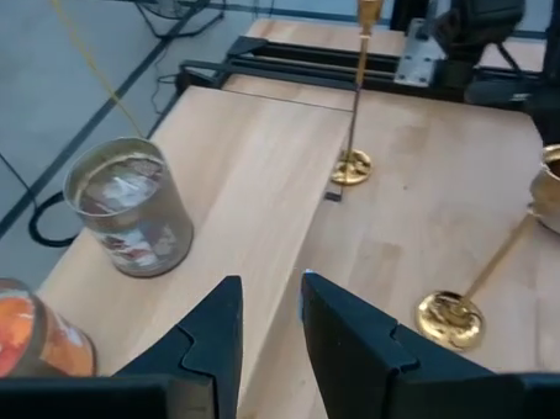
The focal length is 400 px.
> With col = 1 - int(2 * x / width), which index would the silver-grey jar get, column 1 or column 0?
Column 1
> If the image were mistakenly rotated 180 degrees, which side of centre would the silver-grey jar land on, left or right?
Right
